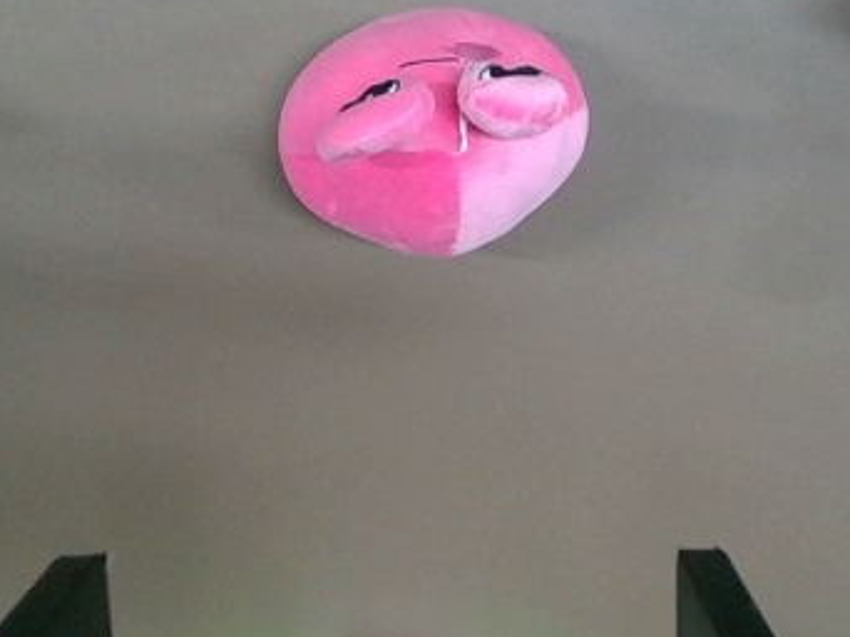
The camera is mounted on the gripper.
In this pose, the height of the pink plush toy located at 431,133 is 0.17 metres.
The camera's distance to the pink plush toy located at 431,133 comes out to 0.52 metres.
